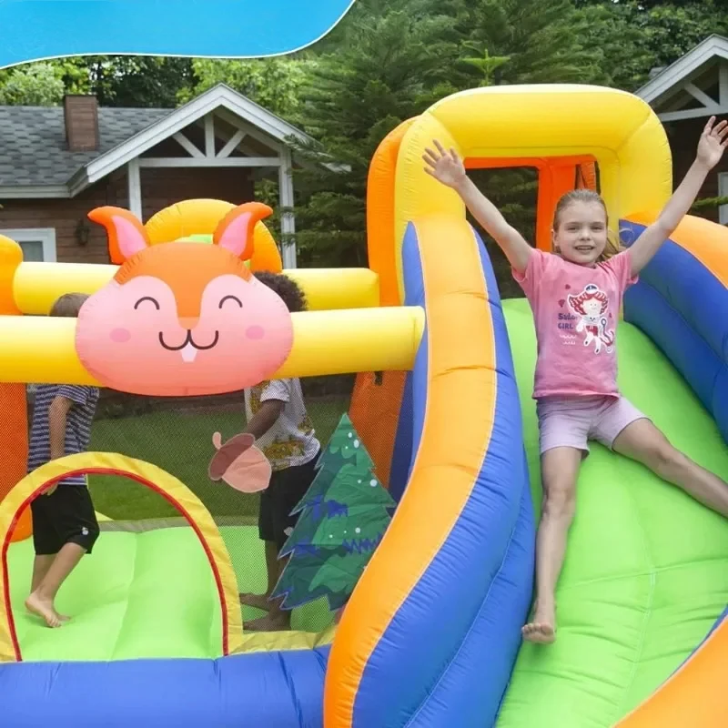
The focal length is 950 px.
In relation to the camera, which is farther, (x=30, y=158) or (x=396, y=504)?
(x=30, y=158)

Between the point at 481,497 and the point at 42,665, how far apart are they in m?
1.31

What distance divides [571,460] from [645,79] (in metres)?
10.7

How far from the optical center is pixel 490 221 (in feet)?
8.09

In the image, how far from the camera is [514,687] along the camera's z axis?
2162 mm

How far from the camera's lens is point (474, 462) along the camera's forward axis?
2.26m

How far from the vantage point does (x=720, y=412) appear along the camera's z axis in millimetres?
2738

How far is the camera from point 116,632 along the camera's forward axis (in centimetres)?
287

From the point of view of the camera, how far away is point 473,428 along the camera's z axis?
2.33 meters

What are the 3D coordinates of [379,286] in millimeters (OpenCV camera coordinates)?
(57, -294, 3580)

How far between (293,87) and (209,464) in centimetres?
1579

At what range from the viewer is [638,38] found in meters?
13.7

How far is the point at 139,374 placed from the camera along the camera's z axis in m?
2.38

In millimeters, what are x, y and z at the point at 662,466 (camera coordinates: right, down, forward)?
(799, 275, 2545)

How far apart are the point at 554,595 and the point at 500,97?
174 cm

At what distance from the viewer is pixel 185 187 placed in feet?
32.8

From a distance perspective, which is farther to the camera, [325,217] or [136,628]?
[325,217]

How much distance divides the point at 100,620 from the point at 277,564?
61cm

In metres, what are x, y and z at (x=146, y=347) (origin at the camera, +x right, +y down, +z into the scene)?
(-0.54, -0.04, 2.37)

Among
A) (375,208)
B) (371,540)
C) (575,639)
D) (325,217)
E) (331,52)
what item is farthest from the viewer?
(331,52)

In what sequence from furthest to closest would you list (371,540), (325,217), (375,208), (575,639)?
(325,217), (375,208), (371,540), (575,639)

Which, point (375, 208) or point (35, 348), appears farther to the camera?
point (375, 208)

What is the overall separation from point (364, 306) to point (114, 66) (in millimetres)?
19878
